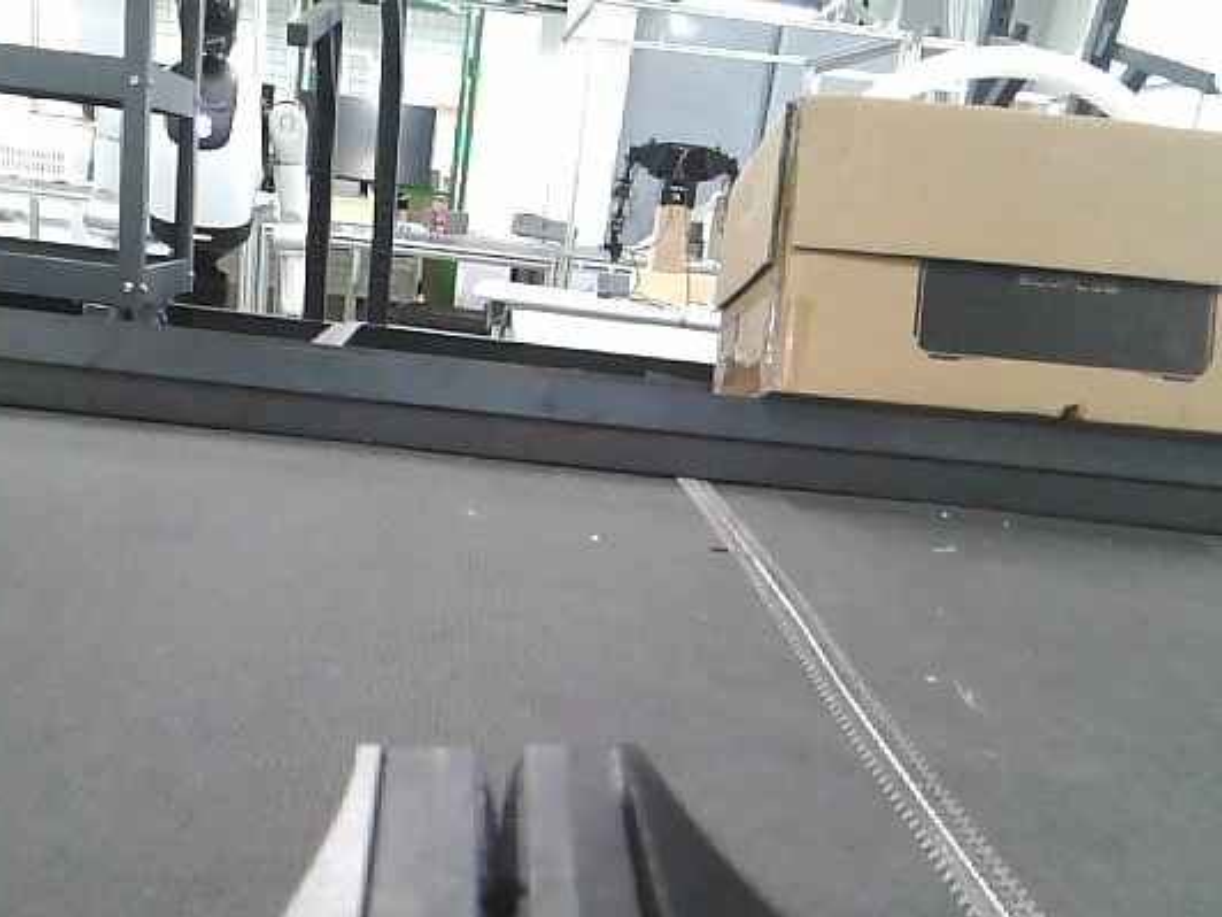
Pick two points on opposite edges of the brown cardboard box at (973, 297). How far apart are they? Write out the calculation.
True span ~ 23.6 cm
Edge pixels: (965, 406), (989, 109)
Span in the image = sqrt((989 - 965)**2 + (406 - 109)**2) = 298 px
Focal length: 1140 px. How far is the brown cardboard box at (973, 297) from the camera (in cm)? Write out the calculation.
Depth = focal length * true span / span in the image = 1140 * 23.6 / 298 = 90.3 cm
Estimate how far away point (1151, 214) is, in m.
0.897
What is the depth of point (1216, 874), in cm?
43.3
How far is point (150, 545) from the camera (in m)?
0.674
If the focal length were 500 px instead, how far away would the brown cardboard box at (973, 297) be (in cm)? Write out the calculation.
Depth = focal length * true span / span in the image = 500 * 23.6 / 298 = 39.6 cm
